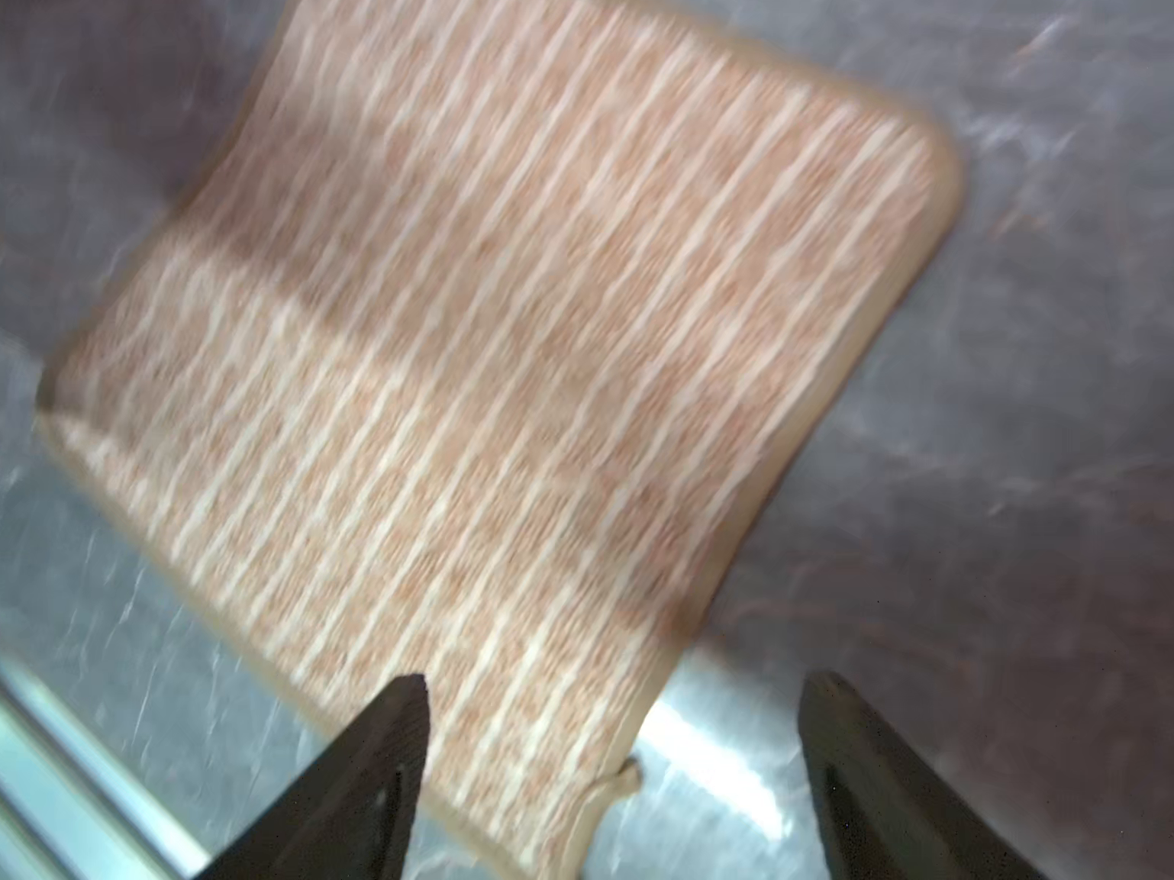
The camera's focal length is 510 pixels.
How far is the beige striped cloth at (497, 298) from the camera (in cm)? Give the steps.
Physical size: about 25.2 cm
Edges: (276, 684), (663, 11)
Apparent size = sqrt((663 - 276)^2 + (684 - 11)^2) = 776 px
Distance = focal length * physical size / apparent size = 510 * 25.2 / 776 = 16.6 cm
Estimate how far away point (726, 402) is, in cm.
15.7
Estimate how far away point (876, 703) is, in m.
0.143
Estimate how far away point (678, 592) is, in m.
0.155
